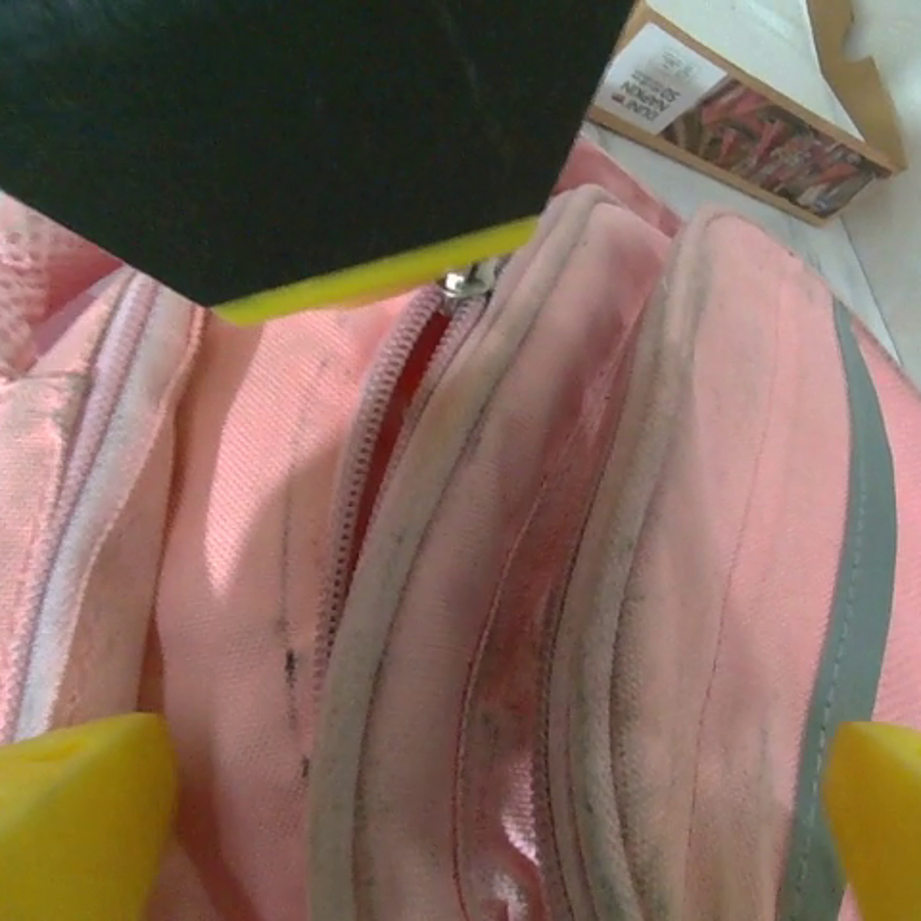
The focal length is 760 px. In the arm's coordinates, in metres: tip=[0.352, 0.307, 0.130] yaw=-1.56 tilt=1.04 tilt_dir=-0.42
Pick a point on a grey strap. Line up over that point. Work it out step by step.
Grey strap: at (814, 843)
Where the gripper would land: (480, 761)
Gap right in the image: about 0.045 m
Gap up in the image: about -0.009 m
Image right, in the arm's axes = (cos(yaw), sin(yaw)) = (cos(-1.56), sin(-1.56)) = (0.011, -1.000)
Image up, in the arm's axes = (-sin(yaw), cos(yaw)) = (1.000, 0.011)
Move = gap right * image right + gap up * image up = 0.045 * (0.011, -1.000) + (-0.009) * (1.000, 0.011) = (-0.009, -0.045) m
New position = tip + move = (0.352, 0.307) + (-0.009, -0.045) = (0.343, 0.262) m
Distance to move = sqrt((-0.009)^2 + (-0.045)^2) = 0.046 m
Lined up to begin with (within 0.02 m)? 0.046 >= 0.02, so no
